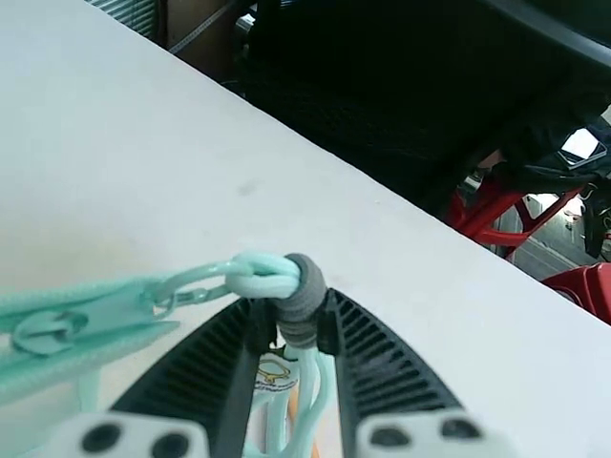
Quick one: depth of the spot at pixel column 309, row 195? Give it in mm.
394 mm

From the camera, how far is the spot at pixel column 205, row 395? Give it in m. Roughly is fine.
0.09 m

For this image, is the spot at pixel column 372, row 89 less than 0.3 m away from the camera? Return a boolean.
false

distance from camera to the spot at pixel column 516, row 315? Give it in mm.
386 mm

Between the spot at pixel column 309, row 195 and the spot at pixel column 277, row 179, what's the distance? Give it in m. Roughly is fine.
0.03 m

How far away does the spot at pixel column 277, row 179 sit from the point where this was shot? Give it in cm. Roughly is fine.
39 cm

